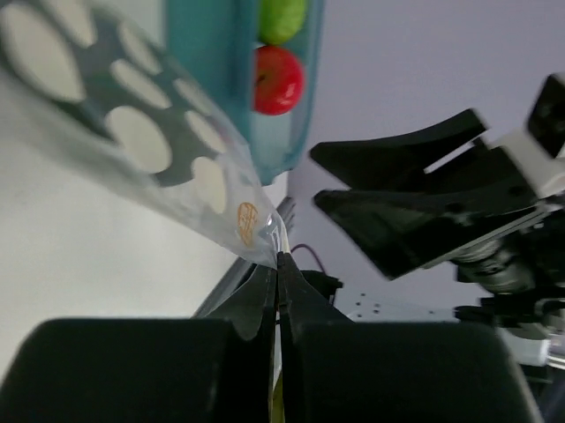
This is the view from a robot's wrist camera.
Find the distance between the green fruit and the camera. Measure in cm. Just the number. 36.7
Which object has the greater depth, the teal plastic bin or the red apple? red apple
